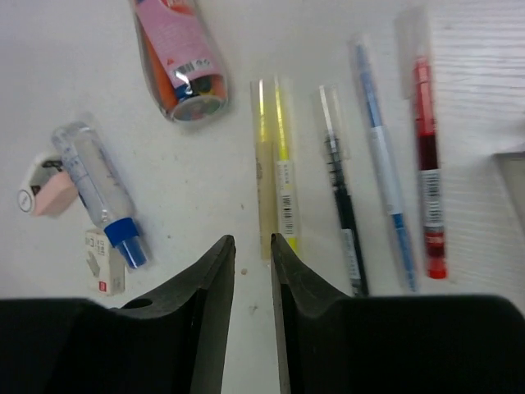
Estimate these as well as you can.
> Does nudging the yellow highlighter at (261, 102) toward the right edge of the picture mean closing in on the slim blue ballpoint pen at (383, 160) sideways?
Yes
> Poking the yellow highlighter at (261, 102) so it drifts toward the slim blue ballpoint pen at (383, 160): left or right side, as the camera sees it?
Left
